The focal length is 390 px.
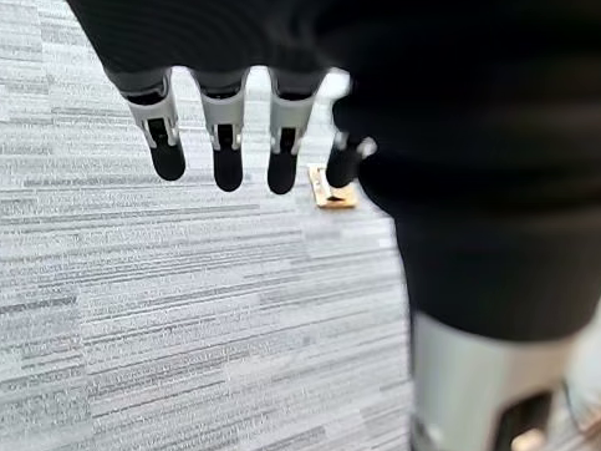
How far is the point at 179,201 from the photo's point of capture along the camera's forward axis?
2.266 ft

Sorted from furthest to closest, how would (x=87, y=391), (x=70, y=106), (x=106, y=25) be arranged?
(x=70, y=106), (x=87, y=391), (x=106, y=25)

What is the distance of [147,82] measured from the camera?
0.112 m

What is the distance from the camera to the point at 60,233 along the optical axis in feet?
1.925

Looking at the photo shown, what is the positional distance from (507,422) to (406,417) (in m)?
0.769

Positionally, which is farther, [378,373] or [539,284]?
[378,373]

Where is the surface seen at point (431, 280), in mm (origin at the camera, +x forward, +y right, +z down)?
(67, 22, 10)

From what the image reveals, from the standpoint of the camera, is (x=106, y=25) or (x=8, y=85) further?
(x=8, y=85)

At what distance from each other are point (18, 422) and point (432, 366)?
61.4cm

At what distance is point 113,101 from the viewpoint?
0.705m

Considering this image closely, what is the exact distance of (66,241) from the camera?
0.587 m

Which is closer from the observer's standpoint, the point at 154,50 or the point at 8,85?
the point at 154,50

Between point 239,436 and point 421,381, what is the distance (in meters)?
0.605

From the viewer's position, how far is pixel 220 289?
66.3 cm

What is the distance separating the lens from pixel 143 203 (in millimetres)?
660

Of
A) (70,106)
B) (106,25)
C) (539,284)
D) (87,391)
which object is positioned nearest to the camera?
(539,284)

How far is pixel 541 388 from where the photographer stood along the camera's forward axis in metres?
0.064

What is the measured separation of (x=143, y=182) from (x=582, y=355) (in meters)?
1.136

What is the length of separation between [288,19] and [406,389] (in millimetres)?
813

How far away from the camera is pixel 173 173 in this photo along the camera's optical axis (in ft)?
0.609

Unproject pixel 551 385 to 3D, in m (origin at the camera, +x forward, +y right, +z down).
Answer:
(0.065, 0.042, 0.027)

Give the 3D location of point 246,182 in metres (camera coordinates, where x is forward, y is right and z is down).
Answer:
(0.766, -0.105, -0.084)

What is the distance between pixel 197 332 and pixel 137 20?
598 mm
